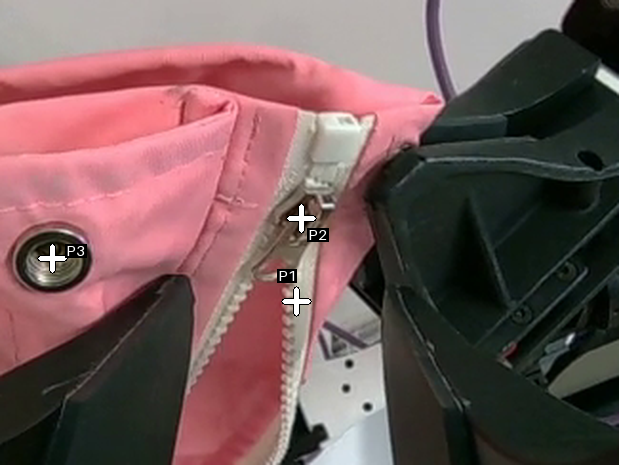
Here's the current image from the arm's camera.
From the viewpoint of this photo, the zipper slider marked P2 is 152 mm away.
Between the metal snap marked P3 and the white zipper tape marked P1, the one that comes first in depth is the metal snap.
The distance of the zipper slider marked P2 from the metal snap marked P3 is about 50 mm.
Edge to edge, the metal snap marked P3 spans 12 mm.
